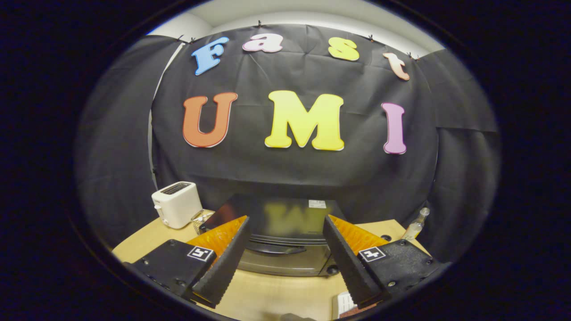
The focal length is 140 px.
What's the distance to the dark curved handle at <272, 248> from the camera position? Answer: The depth is 21.1 centimetres.
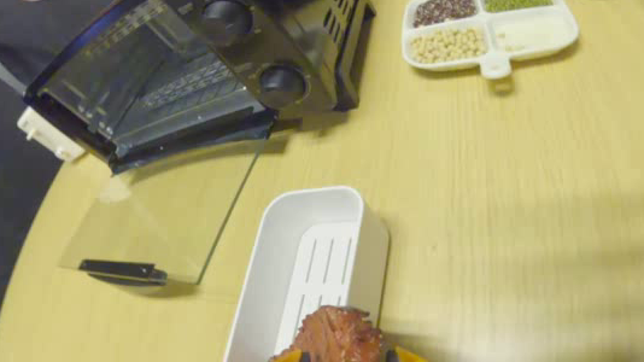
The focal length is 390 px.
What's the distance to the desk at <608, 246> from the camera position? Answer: The depth is 16.0 centimetres.
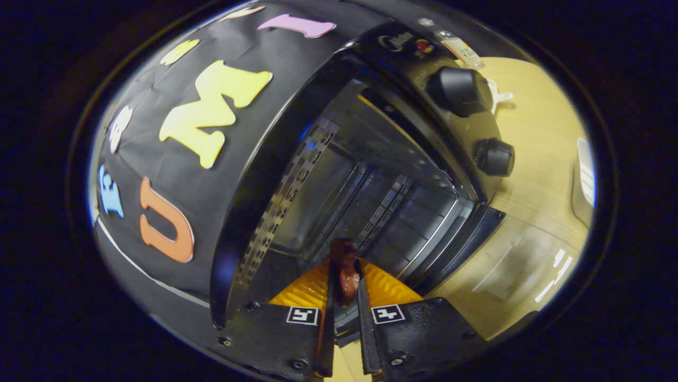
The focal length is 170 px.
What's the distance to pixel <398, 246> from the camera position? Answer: The depth is 16.6 centimetres.
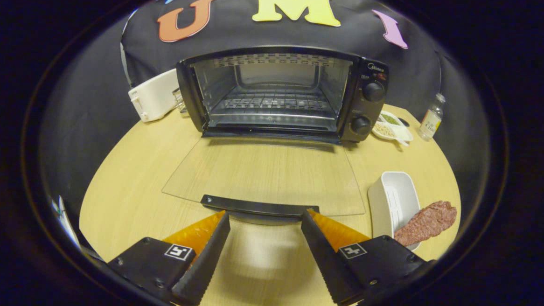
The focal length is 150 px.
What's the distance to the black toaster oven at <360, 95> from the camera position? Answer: The depth is 18.7 centimetres.
